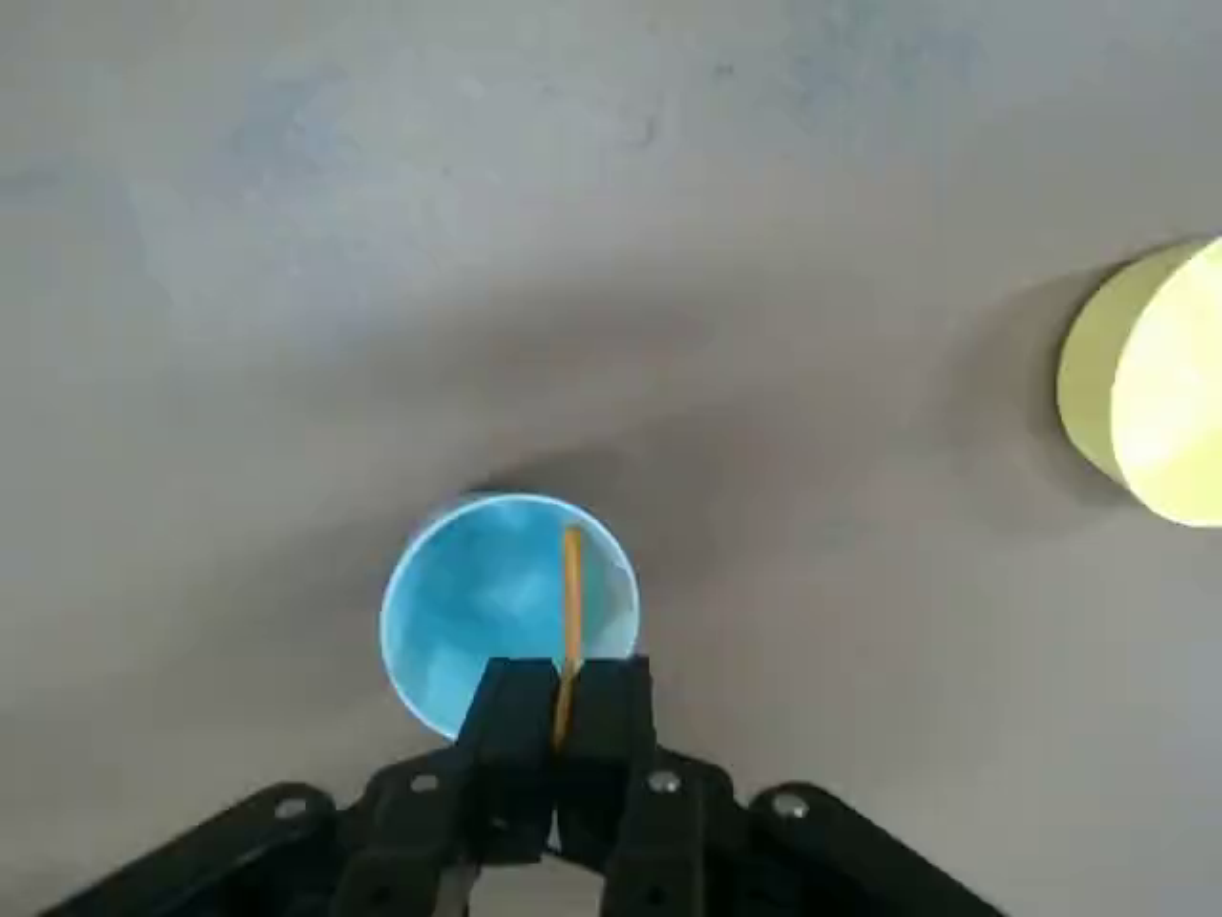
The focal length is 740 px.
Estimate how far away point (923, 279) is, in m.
0.29
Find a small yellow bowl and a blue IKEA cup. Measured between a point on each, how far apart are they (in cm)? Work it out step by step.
Small yellow bowl: at (1156, 342), depth ≈ 31.3 cm
Blue IKEA cup: at (472, 597), depth ≈ 28.8 cm
Offset across the image ≈ 30.5 cm
Depth offset = 31.3 - 28.8 = 2.5 cm
Distance = √(offset across the image² + depth offset²) = √(30.5² + 2.5²) = 30.6 cm
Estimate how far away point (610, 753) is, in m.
0.11
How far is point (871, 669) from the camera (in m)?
0.34
